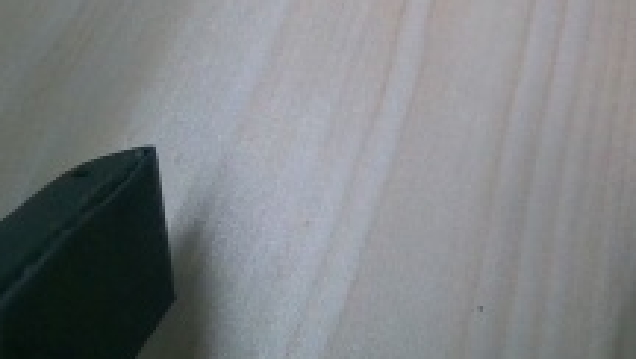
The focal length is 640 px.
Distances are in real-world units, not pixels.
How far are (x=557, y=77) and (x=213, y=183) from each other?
6.4 centimetres

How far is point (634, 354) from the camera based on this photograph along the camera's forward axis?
92 mm

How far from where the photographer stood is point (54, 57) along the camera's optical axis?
0.12 metres

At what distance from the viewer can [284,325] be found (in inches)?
3.90

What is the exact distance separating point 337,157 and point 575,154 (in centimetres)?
4.1

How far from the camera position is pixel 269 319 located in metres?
0.10

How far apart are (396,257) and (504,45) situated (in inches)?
1.81

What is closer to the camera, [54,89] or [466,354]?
[466,354]

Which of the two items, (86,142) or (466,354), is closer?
(466,354)

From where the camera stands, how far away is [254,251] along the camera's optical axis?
104 millimetres

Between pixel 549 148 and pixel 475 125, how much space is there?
0.044ft

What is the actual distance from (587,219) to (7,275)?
8.3cm

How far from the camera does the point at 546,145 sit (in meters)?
0.11

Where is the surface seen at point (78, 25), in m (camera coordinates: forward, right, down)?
(0.125, -0.045, -0.030)

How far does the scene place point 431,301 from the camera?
0.10 metres

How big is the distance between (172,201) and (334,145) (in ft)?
0.09

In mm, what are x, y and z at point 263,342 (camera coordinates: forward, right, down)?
(98, -8, 24)

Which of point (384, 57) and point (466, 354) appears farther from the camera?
point (384, 57)

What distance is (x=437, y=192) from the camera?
0.10m

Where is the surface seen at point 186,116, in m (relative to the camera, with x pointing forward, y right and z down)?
(0.115, -0.023, -0.011)

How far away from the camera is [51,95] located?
119 millimetres
